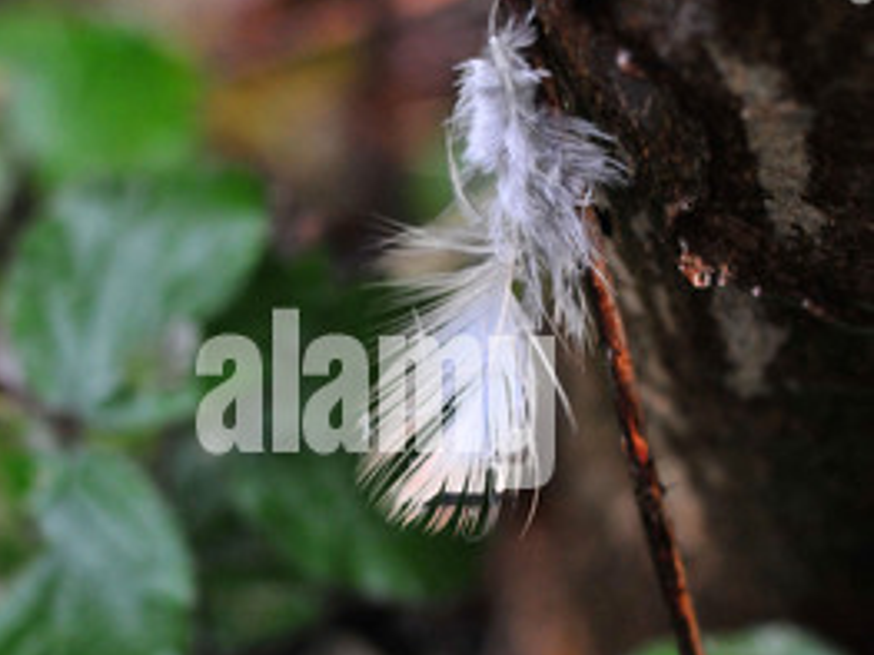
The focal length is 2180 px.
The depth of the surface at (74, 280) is 399 millimetres.
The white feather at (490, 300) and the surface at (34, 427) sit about 136 millimetres from each other.
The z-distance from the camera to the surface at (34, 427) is 396 millimetres.
